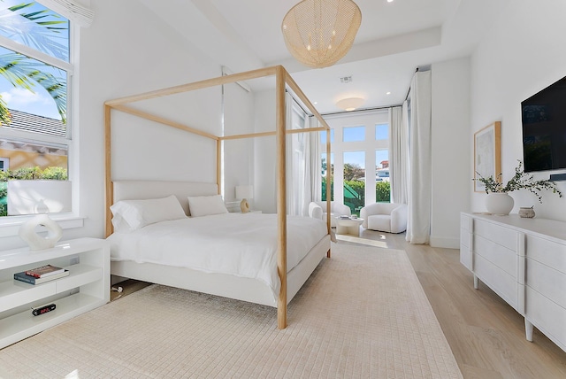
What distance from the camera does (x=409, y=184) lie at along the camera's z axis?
4668 millimetres

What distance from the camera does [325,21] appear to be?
7.64 feet

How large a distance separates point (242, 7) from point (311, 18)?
1.48 metres

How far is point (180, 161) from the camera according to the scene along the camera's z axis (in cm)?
353

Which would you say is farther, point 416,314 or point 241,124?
point 241,124

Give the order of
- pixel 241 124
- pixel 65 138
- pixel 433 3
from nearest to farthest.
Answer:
pixel 65 138 < pixel 433 3 < pixel 241 124

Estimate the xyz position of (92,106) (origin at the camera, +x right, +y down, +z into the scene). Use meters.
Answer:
(-1.90, -0.83, 2.43)

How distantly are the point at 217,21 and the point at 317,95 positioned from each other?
2843 mm

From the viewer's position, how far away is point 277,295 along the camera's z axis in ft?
5.67

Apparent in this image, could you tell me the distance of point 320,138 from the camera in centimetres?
700

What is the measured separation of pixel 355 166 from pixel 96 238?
20.6 feet

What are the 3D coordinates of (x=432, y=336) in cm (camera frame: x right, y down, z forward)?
(101, 100, 165)

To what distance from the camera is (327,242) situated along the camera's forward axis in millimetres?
3242

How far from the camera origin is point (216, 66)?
4254mm

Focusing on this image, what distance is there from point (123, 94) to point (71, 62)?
0.49 m

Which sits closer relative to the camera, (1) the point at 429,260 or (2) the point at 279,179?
(2) the point at 279,179

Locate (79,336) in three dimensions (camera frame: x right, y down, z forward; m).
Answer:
(-1.39, 1.01, 1.66)

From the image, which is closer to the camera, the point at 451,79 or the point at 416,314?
the point at 416,314

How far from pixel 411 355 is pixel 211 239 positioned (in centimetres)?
156

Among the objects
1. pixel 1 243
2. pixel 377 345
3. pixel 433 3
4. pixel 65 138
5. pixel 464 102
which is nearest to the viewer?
pixel 377 345

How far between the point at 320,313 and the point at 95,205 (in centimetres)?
240

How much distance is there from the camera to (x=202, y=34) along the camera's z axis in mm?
3492

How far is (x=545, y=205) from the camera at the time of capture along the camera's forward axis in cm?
217
